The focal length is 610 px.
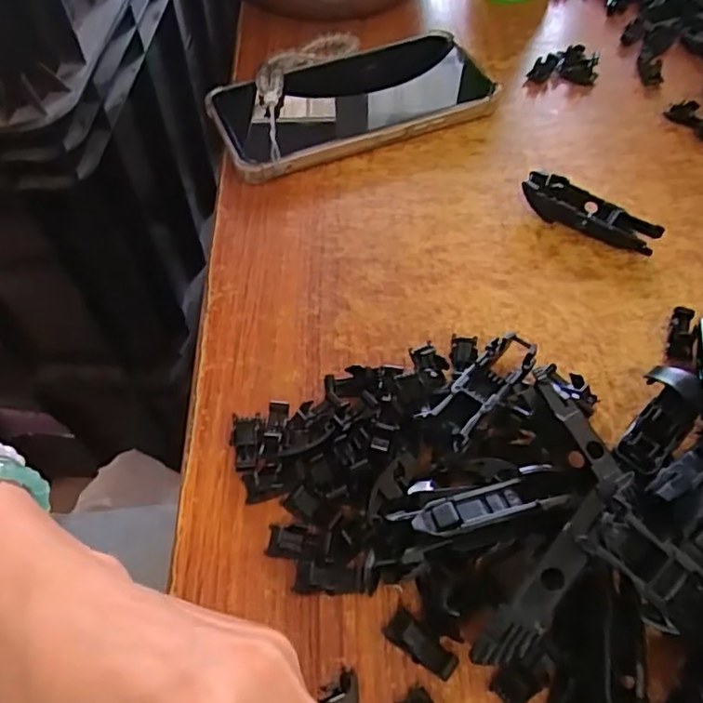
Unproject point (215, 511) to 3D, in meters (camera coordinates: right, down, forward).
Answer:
(-0.054, 0.064, 0.244)

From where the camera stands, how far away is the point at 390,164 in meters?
0.359

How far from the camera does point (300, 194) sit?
345mm

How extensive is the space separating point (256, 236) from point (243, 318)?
0.180ft

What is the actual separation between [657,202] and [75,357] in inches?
20.73

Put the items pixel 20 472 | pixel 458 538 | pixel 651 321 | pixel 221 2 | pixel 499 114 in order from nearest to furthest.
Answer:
pixel 458 538, pixel 20 472, pixel 651 321, pixel 499 114, pixel 221 2

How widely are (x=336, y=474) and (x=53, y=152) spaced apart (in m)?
0.287

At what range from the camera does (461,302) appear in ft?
0.992

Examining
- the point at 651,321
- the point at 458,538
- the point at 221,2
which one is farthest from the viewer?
the point at 221,2

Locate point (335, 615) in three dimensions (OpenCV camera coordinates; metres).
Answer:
(-0.006, 0.096, 0.223)

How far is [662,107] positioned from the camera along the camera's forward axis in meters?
0.377

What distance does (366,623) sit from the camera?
8.74 inches

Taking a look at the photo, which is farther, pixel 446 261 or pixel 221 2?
pixel 221 2

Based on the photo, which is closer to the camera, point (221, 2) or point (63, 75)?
point (63, 75)

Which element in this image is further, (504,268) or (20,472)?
(504,268)

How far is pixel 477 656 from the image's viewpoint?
198 mm

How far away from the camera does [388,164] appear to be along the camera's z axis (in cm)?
35.9

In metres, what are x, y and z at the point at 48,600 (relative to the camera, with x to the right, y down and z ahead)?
(-0.089, 0.073, 0.179)

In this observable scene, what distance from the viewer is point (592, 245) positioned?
31.9cm

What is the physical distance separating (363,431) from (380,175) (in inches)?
6.72

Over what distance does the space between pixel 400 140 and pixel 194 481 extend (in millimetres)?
230

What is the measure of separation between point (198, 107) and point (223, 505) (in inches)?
20.97

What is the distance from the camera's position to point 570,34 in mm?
426
